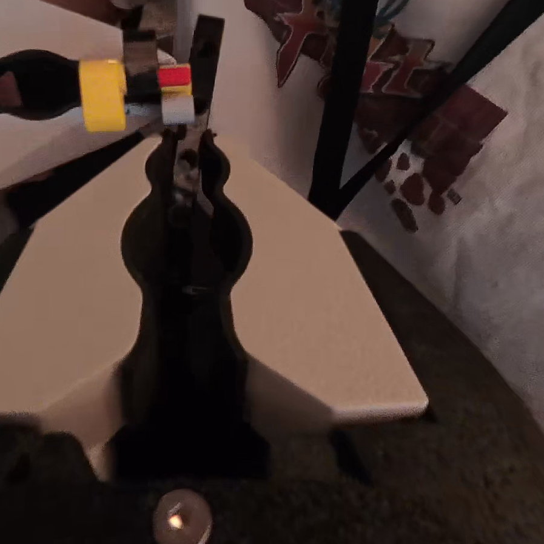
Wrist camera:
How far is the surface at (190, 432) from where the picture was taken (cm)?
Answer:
21.2cm
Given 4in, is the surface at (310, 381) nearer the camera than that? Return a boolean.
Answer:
true
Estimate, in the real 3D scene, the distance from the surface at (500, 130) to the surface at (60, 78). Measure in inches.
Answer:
7.1in
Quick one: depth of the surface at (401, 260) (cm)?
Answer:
28.1cm
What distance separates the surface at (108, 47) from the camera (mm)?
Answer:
123mm
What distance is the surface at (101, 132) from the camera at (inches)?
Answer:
5.1in
